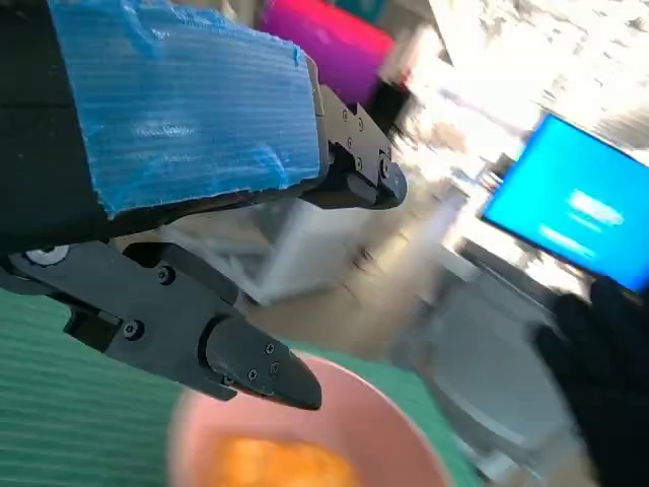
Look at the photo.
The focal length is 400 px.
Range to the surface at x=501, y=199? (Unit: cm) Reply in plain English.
The distance between the lens and the surface at x=501, y=199 is 116.5 centimeters.

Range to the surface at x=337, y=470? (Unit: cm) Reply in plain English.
The distance between the lens and the surface at x=337, y=470 is 32.0 centimeters.

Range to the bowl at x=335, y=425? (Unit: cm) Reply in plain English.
The distance between the lens and the bowl at x=335, y=425 is 33.8 centimeters.

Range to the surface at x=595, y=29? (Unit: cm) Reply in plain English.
The distance between the lens and the surface at x=595, y=29 is 422.5 centimeters.

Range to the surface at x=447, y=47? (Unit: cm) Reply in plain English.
The distance between the lens and the surface at x=447, y=47 is 454.8 centimeters.

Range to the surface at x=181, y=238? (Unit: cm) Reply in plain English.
The distance between the lens and the surface at x=181, y=238 is 120.6 centimeters.

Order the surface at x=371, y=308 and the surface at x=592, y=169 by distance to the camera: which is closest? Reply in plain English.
Checking the surface at x=371, y=308 against the surface at x=592, y=169, the one with less depth is the surface at x=592, y=169.

